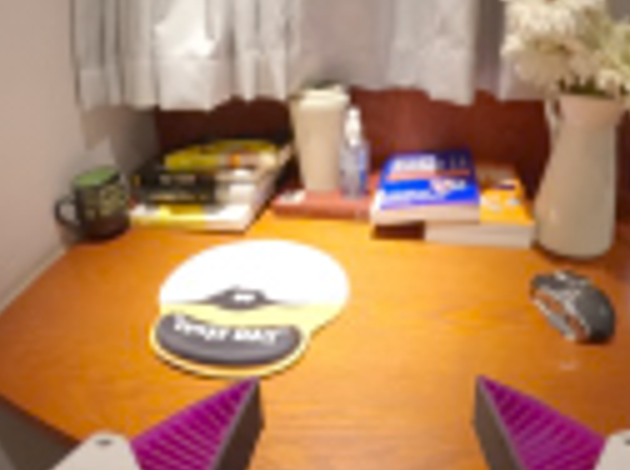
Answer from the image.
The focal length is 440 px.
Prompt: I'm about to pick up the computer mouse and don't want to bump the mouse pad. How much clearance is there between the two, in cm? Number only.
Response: 21.3

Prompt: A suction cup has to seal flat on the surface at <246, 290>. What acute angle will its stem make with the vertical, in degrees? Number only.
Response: 2

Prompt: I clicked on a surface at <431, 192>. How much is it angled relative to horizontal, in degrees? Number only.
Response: 6

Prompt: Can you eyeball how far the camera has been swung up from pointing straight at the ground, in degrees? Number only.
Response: 61

